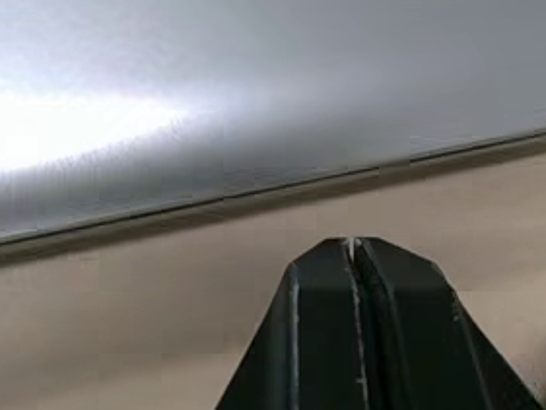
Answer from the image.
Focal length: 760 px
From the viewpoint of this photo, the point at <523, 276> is 4.4 in away.
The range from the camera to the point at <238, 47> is 3.9 in.
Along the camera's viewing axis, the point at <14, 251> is 3.7 in out.
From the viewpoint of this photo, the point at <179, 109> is 3.8 in away.
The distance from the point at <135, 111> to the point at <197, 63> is 0.4 in.
